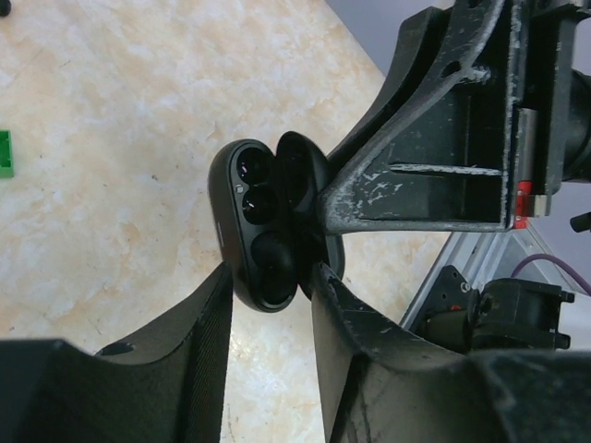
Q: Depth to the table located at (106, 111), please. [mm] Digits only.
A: 357
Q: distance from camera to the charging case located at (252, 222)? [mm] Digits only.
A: 149
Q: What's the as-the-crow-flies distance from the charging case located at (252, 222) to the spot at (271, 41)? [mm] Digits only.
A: 407
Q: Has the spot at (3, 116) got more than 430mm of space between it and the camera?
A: no
